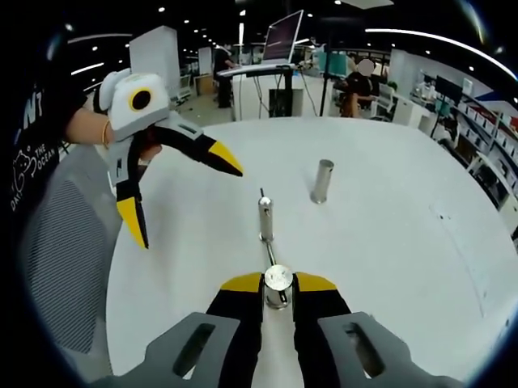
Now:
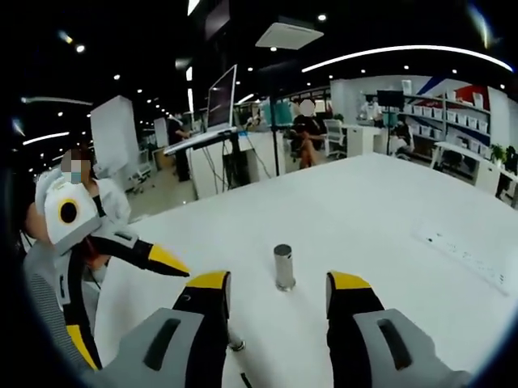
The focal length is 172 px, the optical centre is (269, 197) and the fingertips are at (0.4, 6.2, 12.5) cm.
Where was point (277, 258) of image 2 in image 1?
[320, 168]
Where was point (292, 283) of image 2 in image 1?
[323, 199]
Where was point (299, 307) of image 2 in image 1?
[326, 220]
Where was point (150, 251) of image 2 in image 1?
[212, 146]
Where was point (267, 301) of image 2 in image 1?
[300, 208]
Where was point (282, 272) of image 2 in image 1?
[319, 184]
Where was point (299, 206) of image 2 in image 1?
[340, 144]
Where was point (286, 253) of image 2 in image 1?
[329, 165]
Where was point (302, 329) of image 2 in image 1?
[325, 238]
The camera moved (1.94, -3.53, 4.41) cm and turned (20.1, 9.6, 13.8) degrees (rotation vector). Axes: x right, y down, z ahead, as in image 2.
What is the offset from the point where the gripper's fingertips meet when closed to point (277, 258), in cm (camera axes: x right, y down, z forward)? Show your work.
Match in image 1: (320, 168)
Lens distortion: too large to triangulate
Estimated depth ≈ 17.1 cm
Right of the camera ≈ 0.8 cm
Down from the camera ≈ 6.3 cm
Offset = (right, down, depth) - fingertips = (0.8, 6.3, 17.1) - (0.4, 6.2, 12.5) = (0.4, 0.1, 4.6) cm
Would the fingertips close on that exact spot? no
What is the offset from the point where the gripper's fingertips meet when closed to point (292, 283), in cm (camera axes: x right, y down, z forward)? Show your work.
Match in image 1: (323, 199)
Lens distortion: too large to triangulate
Estimated depth ≈ 19.3 cm
Right of the camera ≈ 2.8 cm
Down from the camera ≈ 10.6 cm
Offset = (right, down, depth) - fingertips = (2.8, 10.6, 19.3) - (0.4, 6.2, 12.5) = (2.4, 4.4, 6.8) cm
Would the fingertips close on that exact spot? no
